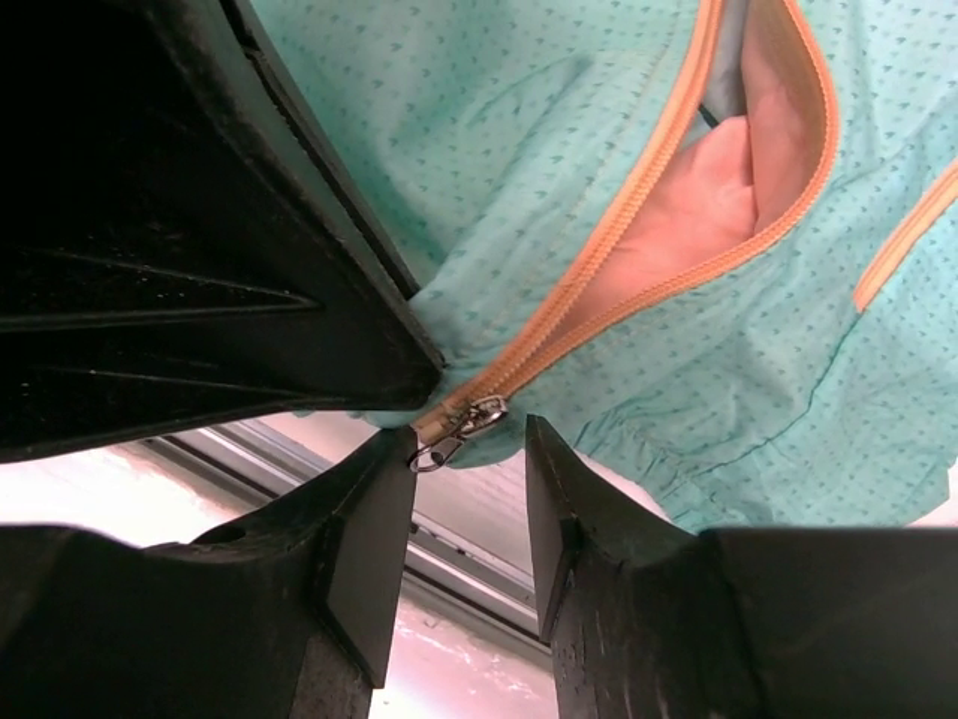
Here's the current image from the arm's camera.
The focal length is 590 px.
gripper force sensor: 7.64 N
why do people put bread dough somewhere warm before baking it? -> warmth helps the yeast work faster so the dough rises.
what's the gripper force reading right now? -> the gripper force sensor reads 7.64 N.
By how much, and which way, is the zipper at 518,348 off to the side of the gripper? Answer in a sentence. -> The arm's lateral step to align the jaws with the zipper at 518,348 is 1.2 centimetres to the right.
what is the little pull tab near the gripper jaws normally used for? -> you hold it to slide a fastener open or closed.
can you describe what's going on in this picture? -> a dark gripper is close to a teal patterned fabric item with orange zippers, and one zipper is open so you can see a pinkish lining. the item is lying on a pale surface with metallic-looking rails running across it. a big black object fills the upper left.
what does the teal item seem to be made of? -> thin woven fabric
